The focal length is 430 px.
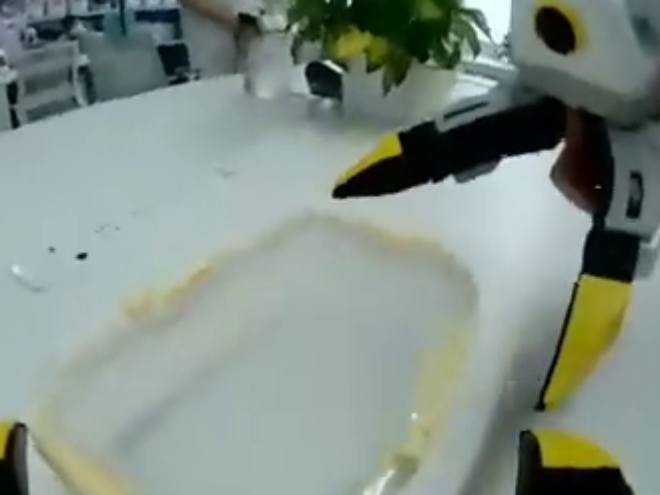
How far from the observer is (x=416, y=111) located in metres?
0.683

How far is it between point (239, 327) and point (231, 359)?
28 millimetres

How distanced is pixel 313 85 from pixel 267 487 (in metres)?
0.841

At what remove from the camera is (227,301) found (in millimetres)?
272

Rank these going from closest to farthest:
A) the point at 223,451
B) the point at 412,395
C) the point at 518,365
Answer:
the point at 223,451 < the point at 412,395 < the point at 518,365

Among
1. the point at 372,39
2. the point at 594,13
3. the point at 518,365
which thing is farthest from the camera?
the point at 372,39

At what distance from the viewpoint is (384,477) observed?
0.169 meters

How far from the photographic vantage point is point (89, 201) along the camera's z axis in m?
0.388

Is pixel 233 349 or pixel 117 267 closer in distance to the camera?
pixel 233 349

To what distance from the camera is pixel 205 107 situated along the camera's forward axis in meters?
0.781

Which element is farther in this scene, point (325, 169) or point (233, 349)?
point (325, 169)

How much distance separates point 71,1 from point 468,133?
5.917m

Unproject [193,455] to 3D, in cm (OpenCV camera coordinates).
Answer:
(-6.0, 9.6, 17.0)

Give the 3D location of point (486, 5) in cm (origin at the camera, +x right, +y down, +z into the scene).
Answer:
(223.1, -323.7, 481.3)

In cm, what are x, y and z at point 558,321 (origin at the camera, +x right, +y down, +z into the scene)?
(16.8, 5.4, 27.5)

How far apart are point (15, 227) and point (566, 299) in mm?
501

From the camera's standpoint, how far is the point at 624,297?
0.127 m

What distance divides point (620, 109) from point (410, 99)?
556 mm

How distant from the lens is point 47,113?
90.42 inches

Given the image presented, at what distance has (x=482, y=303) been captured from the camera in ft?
0.949

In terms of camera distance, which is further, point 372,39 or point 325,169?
point 372,39

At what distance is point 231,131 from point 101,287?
41.4 centimetres

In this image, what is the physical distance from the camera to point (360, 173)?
0.231 metres
